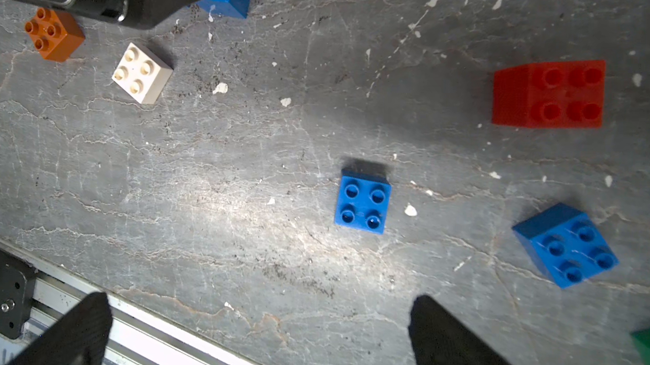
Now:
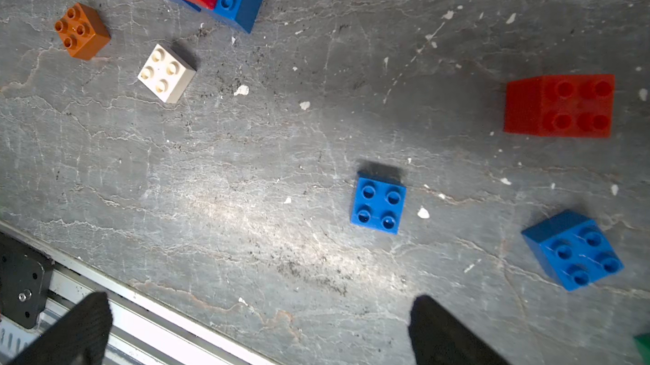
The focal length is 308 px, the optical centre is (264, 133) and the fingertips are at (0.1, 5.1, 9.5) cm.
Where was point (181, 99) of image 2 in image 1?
[159, 99]
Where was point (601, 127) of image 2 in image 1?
[592, 116]
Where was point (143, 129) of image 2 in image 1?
[121, 132]
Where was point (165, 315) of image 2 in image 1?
[150, 321]
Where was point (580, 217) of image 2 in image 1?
[573, 211]
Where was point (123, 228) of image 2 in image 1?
[105, 233]
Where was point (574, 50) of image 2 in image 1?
[564, 35]
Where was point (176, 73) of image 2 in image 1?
[151, 73]
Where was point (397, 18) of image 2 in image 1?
[378, 7]
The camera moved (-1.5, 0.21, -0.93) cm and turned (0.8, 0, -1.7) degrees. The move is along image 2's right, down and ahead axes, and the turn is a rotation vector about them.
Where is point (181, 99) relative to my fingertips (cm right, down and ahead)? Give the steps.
In image 1: (159, 99)
Lens distortion: small
With the camera's turn undone = (159, 99) rotated by (-0.8, 0, 1.7) degrees = (160, 100)
Shift in x = 160 - 181 = -21 px
Pixels from centre = 160 - 264 = -104 px
Depth = (focal length · move right - pixels from centre · move ahead) / shift = (308 · (-1.5) - (-104) · (-0.93)) / (-21) = (-462 - 96.72) / (-21) = -558.72 / (-21) = 26.6 cm
Right of the camera = (x - centre x) · depth / focal length = (181 - 264) · 26.6 / 308 = -7.2 cm
Down from the camera = (y - centre y) · depth / focal length = (99 - 133) · 26.6 / 308 = -2.9 cm
From the fingertips = (right, down, depth) - fingertips = (-7.2, -2.9, 26.6) - (0.1, 5.1, 9.5) = (-7.3, -8.0, 17.1) cm
Would closing now pinch that exact spot? no
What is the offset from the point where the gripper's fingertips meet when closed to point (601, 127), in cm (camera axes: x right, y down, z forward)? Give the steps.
In image 1: (592, 116)
Lens distortion: small
With the camera's turn undone = (592, 116) rotated by (-0.8, 0, 1.7) degrees = (592, 130)
Shift in x = 592 - 601 = -9 px, too small to triangulate
Depth ≈ 16.3 cm
Right of the camera ≈ 18.0 cm
Down from the camera ≈ -0.3 cm
From the fingertips = (right, down, depth) - fingertips = (18.0, -0.3, 16.3) - (0.1, 5.1, 9.5) = (17.9, -5.4, 6.8) cm
Would closing now pinch that exact spot? no
